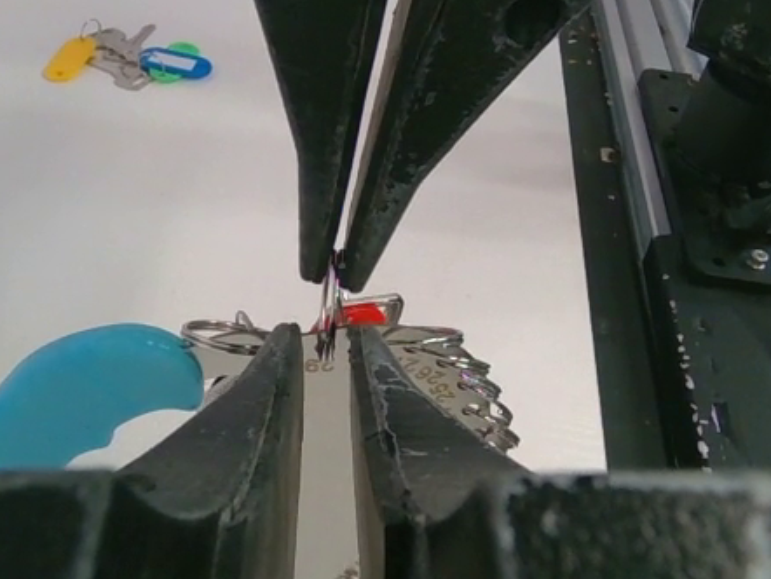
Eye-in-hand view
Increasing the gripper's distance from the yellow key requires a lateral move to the right.
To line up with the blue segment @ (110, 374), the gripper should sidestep left.
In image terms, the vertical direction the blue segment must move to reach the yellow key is up.
